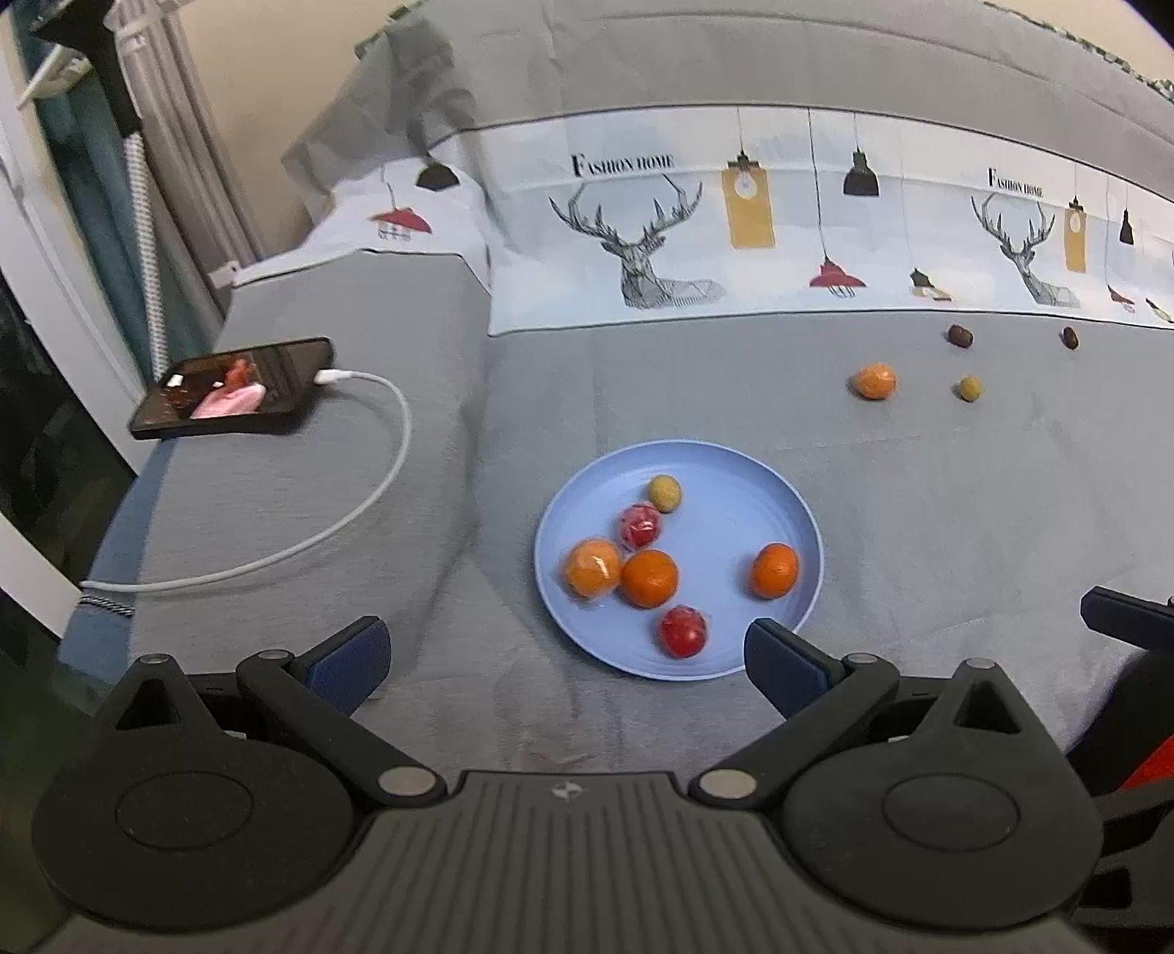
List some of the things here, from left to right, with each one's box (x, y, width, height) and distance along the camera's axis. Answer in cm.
- black smartphone: [129, 338, 205, 102]; 29.8 cm
- blue plate: [534, 440, 290, 241]; 40.0 cm
- orange fruit: [564, 539, 57, 61]; 34.9 cm
- red wrapped candy: [619, 503, 44, 47]; 37.5 cm
- orange fruit: [621, 550, 58, 59]; 34.4 cm
- small yellow-green fruit: [647, 474, 35, 40]; 39.9 cm
- orange fruit: [750, 543, 49, 57]; 33.5 cm
- orange fruit: [853, 363, 44, 37]; 45.2 cm
- small yellow-green fruit: [958, 375, 26, 28]; 43.8 cm

